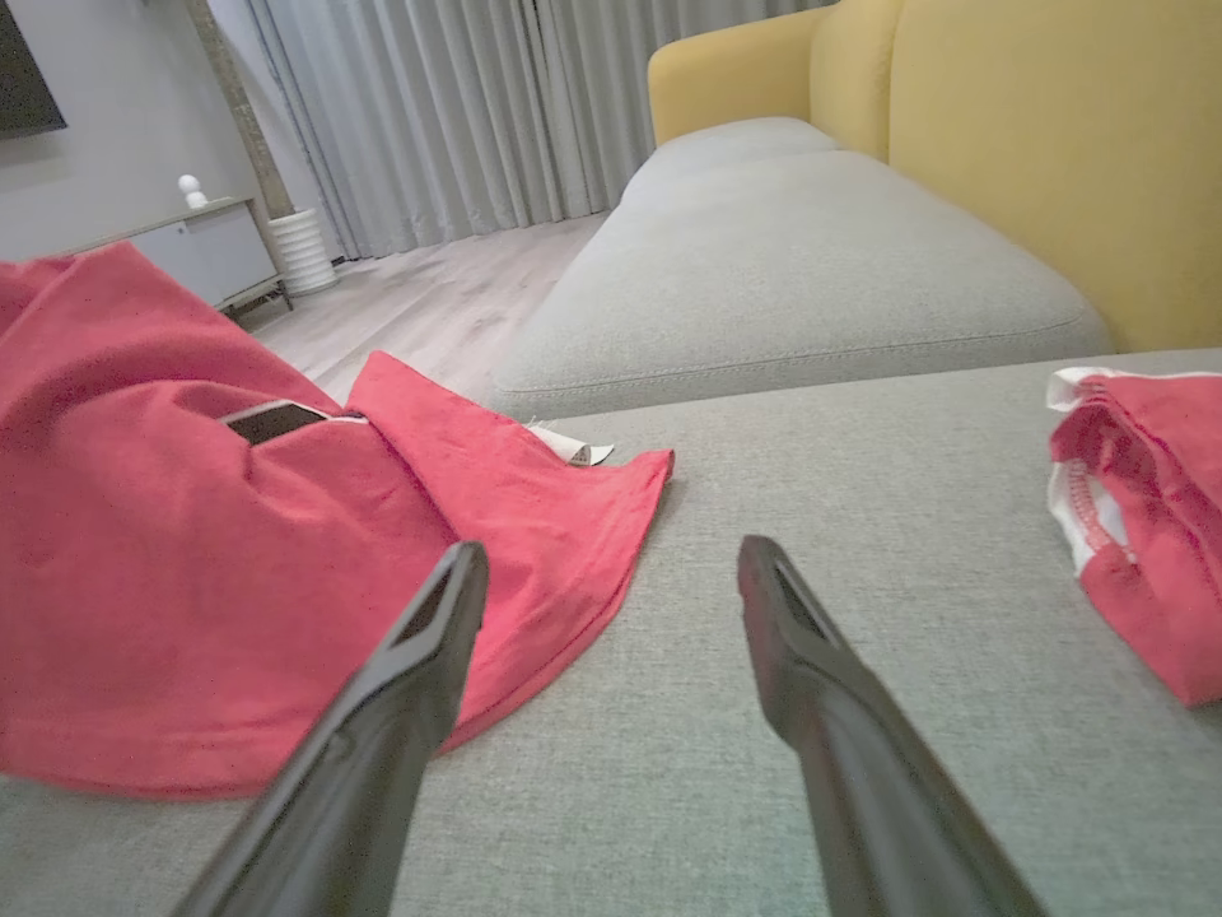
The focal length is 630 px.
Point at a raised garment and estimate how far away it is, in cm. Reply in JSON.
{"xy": [169, 572], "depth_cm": 21.1}
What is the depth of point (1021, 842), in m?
0.146
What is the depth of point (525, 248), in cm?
290.0
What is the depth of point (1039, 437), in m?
0.284
